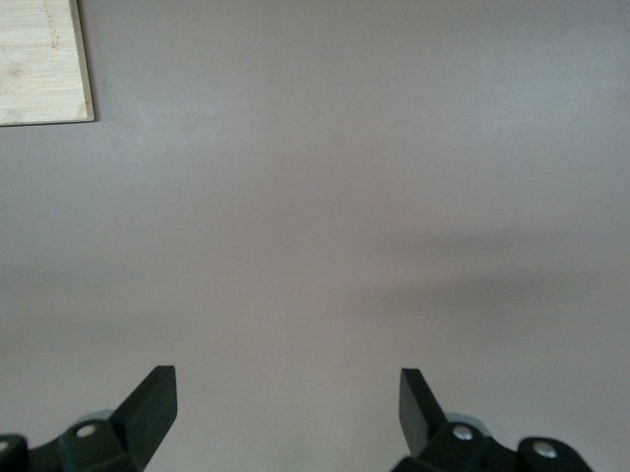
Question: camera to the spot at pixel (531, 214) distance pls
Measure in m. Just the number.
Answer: 0.543

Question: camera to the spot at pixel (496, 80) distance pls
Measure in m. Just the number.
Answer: 0.508

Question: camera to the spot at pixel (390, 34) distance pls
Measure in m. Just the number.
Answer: 0.495

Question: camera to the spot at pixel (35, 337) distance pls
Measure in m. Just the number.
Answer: 0.566

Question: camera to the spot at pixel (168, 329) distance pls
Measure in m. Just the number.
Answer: 0.567

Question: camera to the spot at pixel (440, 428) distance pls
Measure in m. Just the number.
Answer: 0.110

